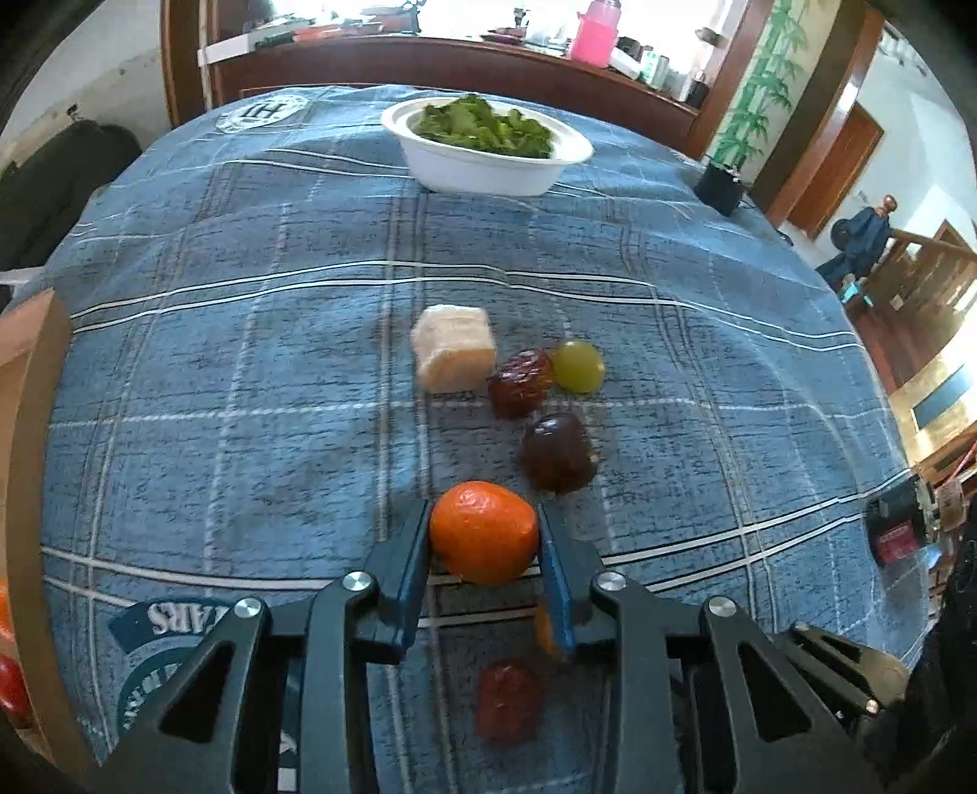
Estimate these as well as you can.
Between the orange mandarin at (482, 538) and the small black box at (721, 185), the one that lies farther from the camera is the small black box.
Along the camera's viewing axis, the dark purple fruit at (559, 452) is 12.7 cm out.
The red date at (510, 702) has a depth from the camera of 8.7 cm.
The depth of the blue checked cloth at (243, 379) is 13.9 cm.
